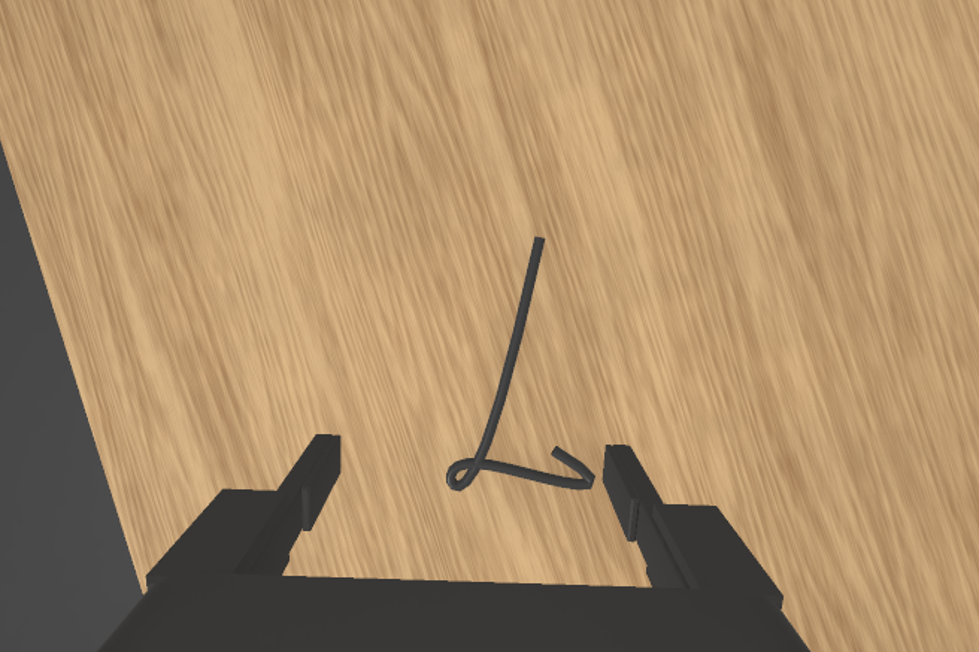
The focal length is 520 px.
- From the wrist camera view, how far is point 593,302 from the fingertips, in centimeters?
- 11.4 cm
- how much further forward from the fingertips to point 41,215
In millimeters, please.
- 146 mm
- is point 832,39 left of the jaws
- no
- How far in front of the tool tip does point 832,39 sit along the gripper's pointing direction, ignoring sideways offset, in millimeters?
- 95 mm
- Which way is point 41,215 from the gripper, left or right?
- left
